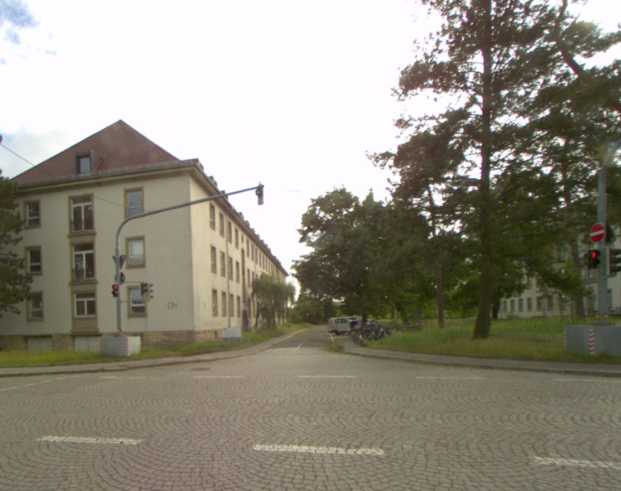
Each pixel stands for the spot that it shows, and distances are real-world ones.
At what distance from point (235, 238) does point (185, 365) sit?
24.7m

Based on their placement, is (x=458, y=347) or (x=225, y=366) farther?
(x=458, y=347)

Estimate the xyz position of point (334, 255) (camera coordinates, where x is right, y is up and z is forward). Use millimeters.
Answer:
(1611, -892, 33567)

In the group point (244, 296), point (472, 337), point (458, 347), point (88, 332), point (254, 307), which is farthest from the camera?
point (254, 307)

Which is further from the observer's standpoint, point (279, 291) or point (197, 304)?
point (279, 291)

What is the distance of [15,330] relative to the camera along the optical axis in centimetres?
2587

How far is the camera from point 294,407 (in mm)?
7420

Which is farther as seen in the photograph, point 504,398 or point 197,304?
point 197,304

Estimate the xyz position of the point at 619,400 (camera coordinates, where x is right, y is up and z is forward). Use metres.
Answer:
(5.75, -3.02, 8.48)

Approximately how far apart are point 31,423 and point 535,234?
782 inches

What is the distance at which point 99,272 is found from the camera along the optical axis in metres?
26.3

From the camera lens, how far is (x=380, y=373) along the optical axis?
41.2ft

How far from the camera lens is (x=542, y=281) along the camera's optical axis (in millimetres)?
20874

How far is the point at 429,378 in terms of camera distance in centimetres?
1145

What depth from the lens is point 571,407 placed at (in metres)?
7.77

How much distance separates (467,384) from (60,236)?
91.8 feet

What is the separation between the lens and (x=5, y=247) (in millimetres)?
26994

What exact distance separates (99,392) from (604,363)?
14.4m

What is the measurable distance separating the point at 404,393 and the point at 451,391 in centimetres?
101

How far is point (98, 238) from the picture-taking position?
2673 centimetres

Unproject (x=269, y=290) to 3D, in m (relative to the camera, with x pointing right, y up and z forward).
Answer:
(-4.79, -4.94, 44.51)

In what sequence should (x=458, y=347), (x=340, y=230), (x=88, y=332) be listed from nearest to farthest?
(x=458, y=347), (x=88, y=332), (x=340, y=230)

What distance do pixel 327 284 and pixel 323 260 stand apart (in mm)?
2480
